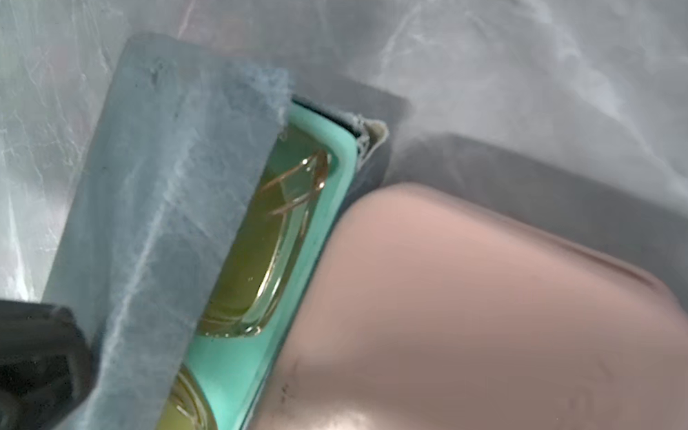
Comparing how far pixel 152,228 and the mint tray at 286,308 are from the camera, the nearer is pixel 152,228.
The distance between the lens and pixel 422,27 is 127 mm.
The depth of pixel 569,135 is 117 mm.
The camera sees pixel 671,244 at a depth of 111 mm.
Between pixel 488,233 and pixel 640,100, the one that lies farther from the camera is pixel 640,100.
The picture puts pixel 33,340 at a depth of 72 mm.
The real-world distance between pixel 488,233 and the mint tray at 286,308 is approximately 45 mm.
